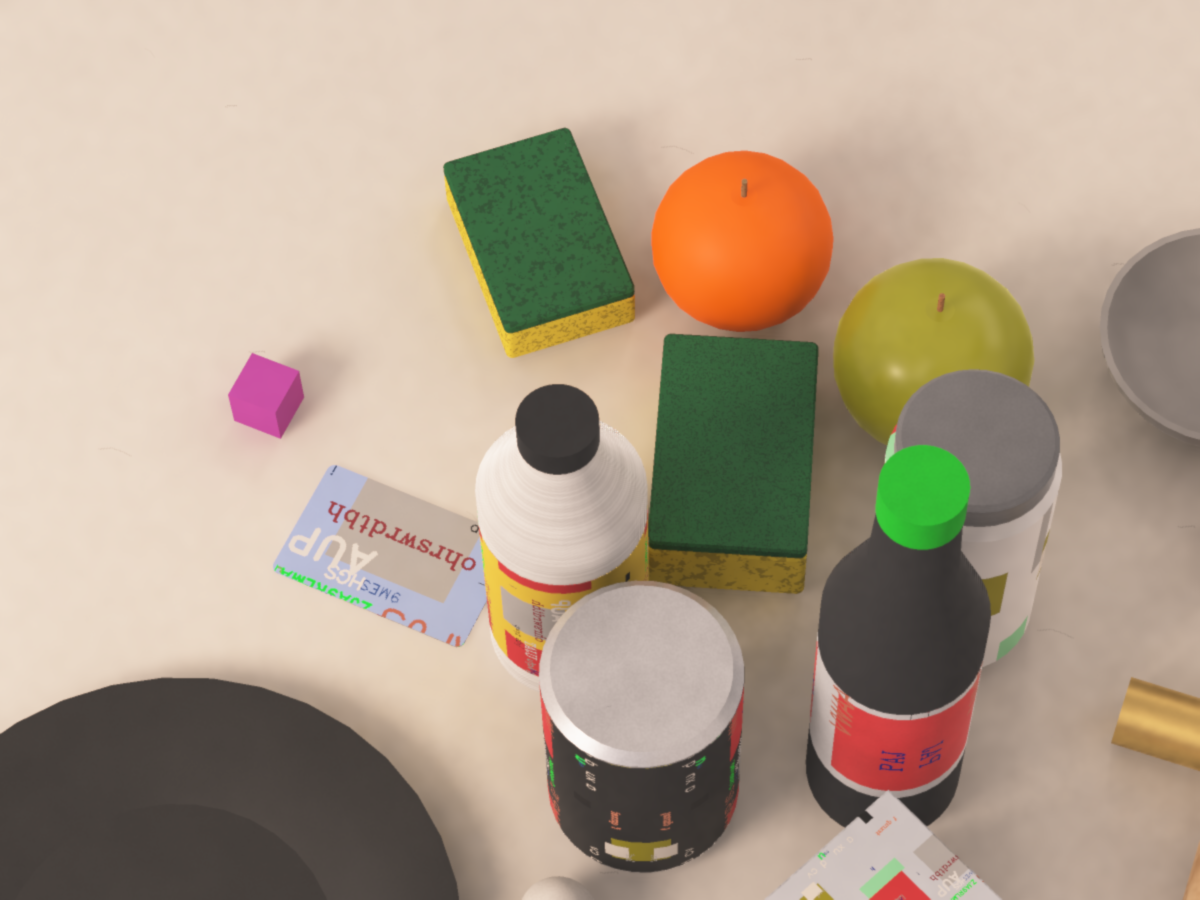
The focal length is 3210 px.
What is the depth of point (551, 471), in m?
1.14
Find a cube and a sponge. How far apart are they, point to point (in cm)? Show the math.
Cube: pixel (266, 395), depth ≈ 131.1 cm
Sponge: pixel (733, 463), depth ≈ 127.3 cm
Offset in the image plane ≈ 19.1 cm
Depth offset = 131.1 - 127.3 = 3.8 cm
Total distance = √(offset in the image plane² + depth offset²) = √(19.1² + 3.8²) = 19.5 cm
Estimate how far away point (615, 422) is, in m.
1.33
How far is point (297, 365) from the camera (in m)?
1.34
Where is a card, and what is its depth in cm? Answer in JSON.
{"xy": [389, 555], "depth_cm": 129.8}
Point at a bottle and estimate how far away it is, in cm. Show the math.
Pixel: (899, 648)
Opposite edges: (818, 629), (985, 646)
Span in the image = √((985 - 818)² + (646 - 629)²) = 168 px
Actual span ≈ 5.8 cm
Depth = focal length · actual span / span in the image = 3210 · 5.8 / 168 = 110.8 cm
